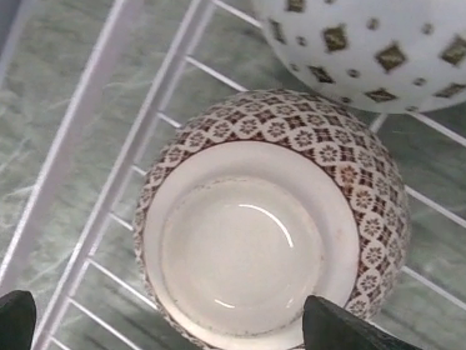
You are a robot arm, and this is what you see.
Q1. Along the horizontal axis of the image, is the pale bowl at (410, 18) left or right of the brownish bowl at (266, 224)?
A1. right

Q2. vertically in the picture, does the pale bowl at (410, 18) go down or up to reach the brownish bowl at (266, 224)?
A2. down

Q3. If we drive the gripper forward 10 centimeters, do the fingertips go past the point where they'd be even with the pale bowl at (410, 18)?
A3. yes

